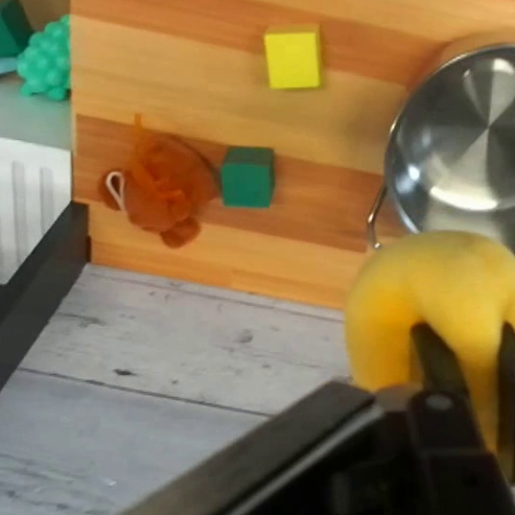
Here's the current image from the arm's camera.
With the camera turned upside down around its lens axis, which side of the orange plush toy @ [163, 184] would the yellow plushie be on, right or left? left
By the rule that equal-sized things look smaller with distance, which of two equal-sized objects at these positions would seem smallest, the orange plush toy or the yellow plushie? the orange plush toy
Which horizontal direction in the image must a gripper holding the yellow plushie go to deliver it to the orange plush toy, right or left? left
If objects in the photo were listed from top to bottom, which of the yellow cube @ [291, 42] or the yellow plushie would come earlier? the yellow cube
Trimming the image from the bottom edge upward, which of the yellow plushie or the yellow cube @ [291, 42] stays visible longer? the yellow cube
